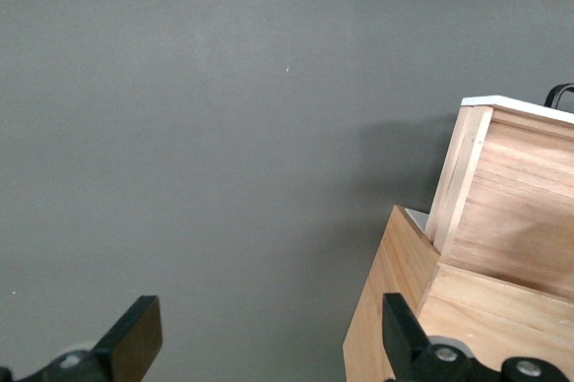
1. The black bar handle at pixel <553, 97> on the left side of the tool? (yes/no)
no
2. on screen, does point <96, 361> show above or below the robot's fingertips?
below
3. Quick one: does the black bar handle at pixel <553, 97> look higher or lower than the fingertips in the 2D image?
higher
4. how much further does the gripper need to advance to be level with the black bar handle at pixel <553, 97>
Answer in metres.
0.239
